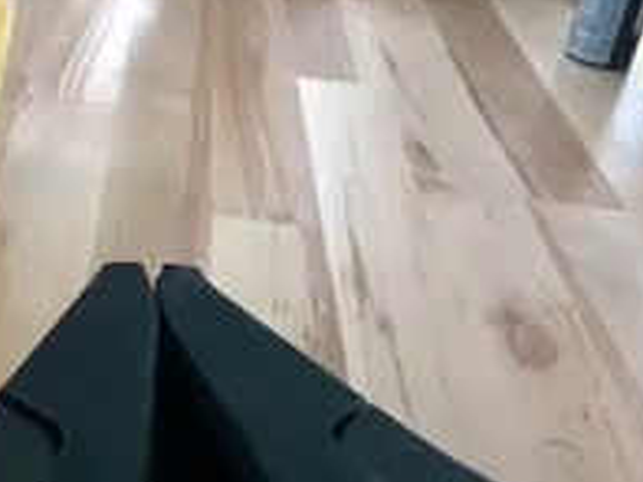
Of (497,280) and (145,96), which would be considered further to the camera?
(145,96)

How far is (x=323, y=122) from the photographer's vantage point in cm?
50.8

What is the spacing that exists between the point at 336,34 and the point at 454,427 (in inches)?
12.55

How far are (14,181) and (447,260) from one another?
0.170 metres

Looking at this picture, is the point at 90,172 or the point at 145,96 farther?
the point at 145,96

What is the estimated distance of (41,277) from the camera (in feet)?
1.190

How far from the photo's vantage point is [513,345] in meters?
0.389

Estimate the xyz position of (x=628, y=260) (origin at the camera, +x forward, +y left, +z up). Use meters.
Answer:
(0.453, -0.115, -0.006)

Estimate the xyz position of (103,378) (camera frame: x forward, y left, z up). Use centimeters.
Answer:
(7.8, 1.6, -1.0)

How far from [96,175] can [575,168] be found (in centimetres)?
21.9

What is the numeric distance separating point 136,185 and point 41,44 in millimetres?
146

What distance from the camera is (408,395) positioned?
35.5cm

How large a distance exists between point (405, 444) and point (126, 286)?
0.118 ft

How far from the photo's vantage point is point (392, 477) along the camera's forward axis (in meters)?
0.069

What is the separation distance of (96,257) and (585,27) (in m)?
0.353

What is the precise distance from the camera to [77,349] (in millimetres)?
82

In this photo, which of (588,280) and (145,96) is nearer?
(588,280)

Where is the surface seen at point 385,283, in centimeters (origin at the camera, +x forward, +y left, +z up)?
(40.4, -2.1, -1.5)

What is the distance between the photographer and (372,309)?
388 millimetres

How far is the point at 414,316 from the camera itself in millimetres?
392

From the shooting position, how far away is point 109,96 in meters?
0.491
